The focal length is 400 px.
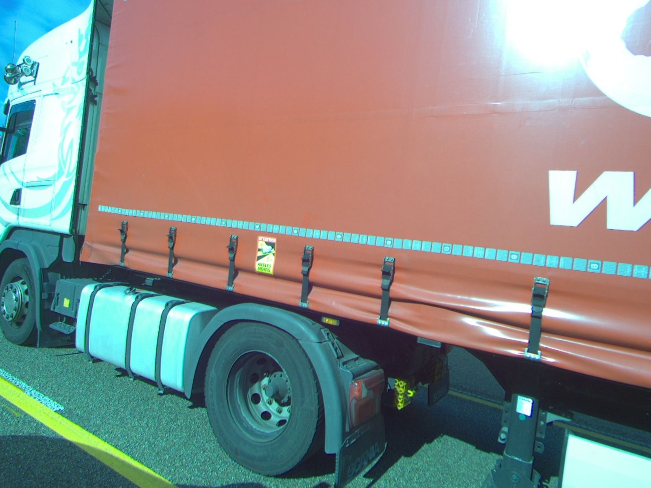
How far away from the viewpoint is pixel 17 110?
5.11 meters

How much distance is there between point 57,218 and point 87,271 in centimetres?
68

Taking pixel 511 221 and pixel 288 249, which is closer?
pixel 511 221

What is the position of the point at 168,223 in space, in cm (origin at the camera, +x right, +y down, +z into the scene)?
(-131, -17, 338)

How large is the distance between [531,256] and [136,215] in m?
3.04

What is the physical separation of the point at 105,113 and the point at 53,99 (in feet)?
2.15

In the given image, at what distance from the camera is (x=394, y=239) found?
7.23ft

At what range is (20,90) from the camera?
5167 millimetres

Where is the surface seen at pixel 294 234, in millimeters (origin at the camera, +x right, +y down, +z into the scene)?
(-189, -57, 2478)

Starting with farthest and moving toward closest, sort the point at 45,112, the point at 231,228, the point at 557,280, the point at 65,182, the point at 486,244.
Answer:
the point at 45,112
the point at 65,182
the point at 231,228
the point at 486,244
the point at 557,280

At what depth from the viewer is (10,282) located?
475 cm

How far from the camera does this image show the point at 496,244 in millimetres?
2339

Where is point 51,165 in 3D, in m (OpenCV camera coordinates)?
(-2.95, -0.82, 4.41)

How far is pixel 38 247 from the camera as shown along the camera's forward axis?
4.37 m

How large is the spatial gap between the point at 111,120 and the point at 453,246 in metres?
4.17

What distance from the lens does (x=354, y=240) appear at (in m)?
2.79

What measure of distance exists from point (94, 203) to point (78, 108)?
944mm

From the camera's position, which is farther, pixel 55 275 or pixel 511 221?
pixel 55 275

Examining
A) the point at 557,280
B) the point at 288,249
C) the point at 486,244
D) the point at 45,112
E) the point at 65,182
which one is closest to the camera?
the point at 557,280

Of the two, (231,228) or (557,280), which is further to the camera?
(231,228)

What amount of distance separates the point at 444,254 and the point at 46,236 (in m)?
4.37

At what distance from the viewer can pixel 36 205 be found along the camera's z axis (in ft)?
14.8

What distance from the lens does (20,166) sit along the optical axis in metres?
4.78
